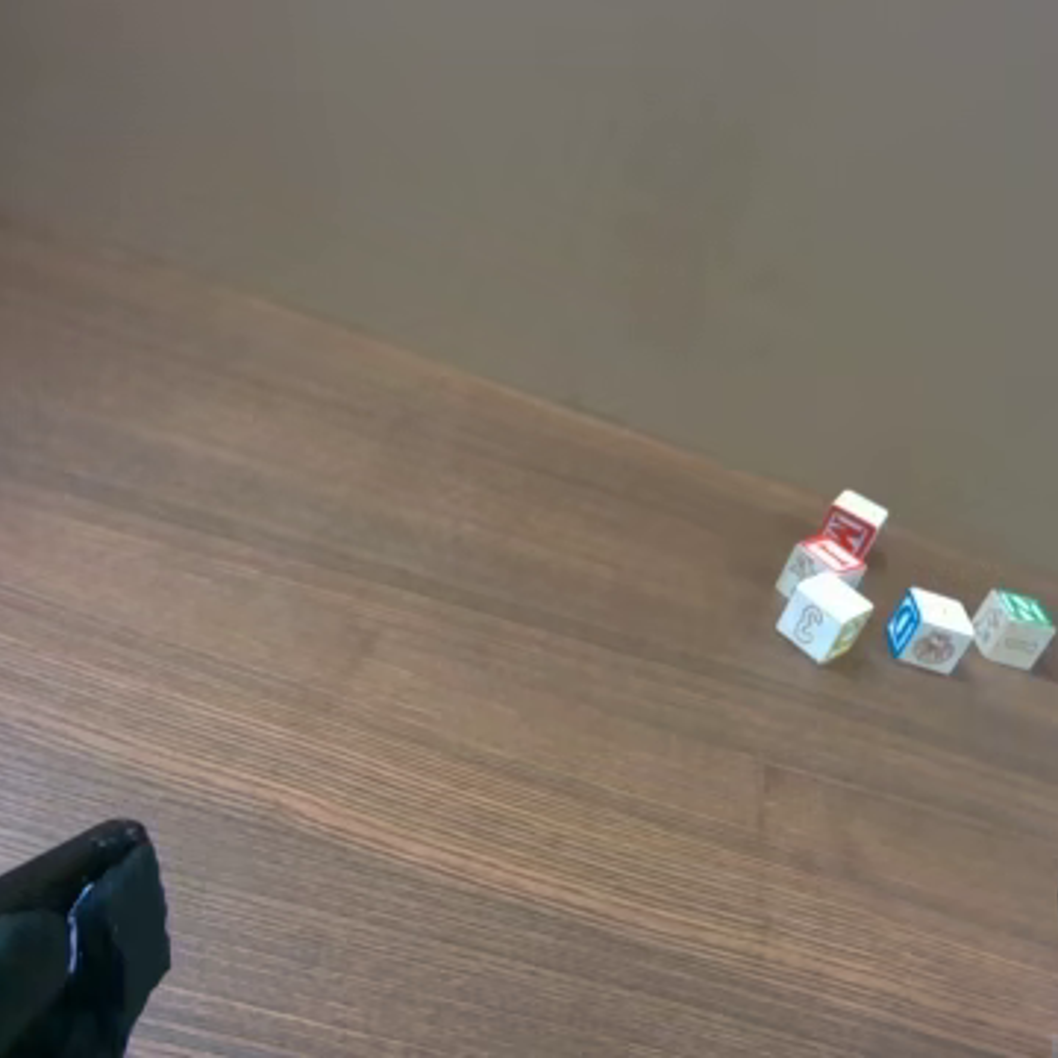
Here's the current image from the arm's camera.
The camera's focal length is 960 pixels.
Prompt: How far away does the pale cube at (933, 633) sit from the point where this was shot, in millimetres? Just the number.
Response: 480

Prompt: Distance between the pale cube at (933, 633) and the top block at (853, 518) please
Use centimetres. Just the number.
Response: 10.0

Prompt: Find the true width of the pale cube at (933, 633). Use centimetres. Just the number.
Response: 3.9

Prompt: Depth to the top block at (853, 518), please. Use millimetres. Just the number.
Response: 558

